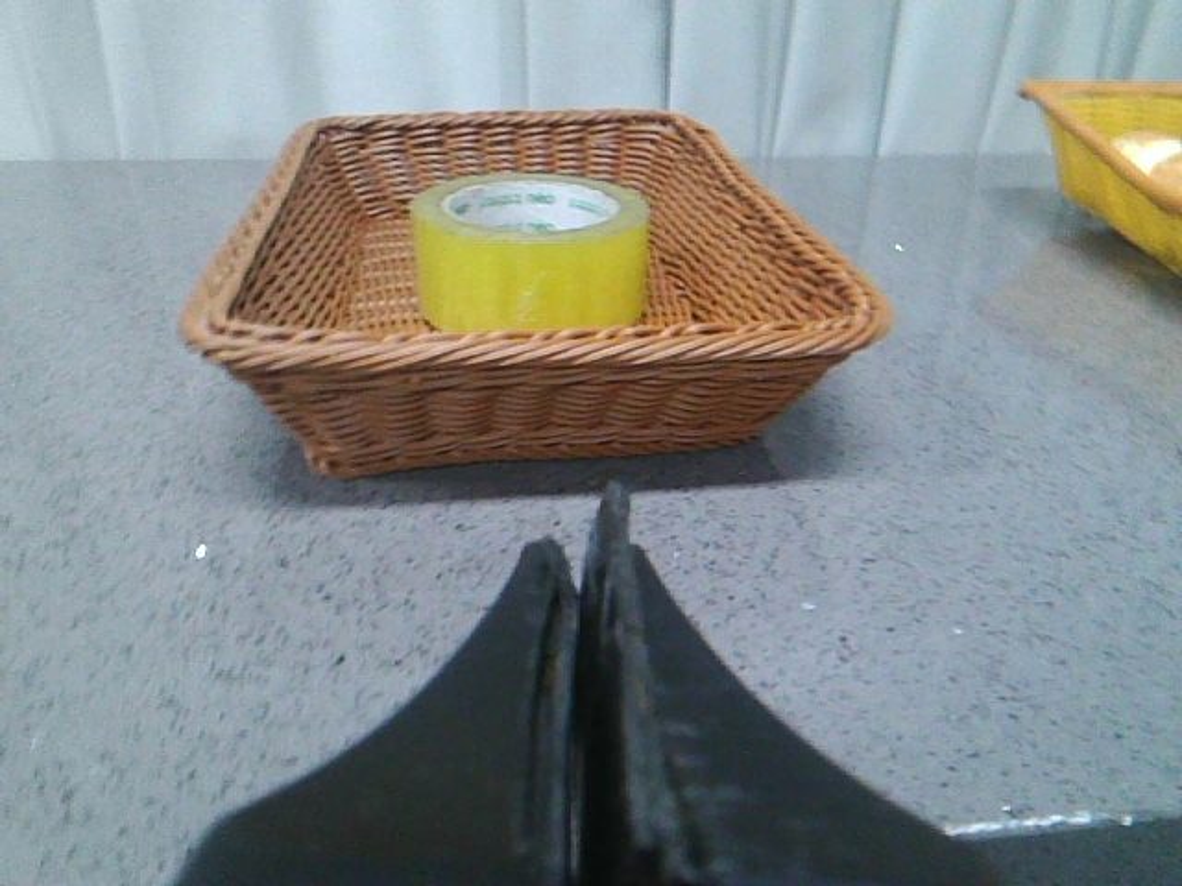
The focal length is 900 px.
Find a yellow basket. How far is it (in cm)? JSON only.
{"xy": [1138, 109], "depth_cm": 63.5}
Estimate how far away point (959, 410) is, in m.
0.39
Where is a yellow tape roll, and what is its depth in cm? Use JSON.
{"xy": [519, 250], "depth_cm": 37.7}
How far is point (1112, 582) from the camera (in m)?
0.29
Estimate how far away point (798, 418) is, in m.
0.38
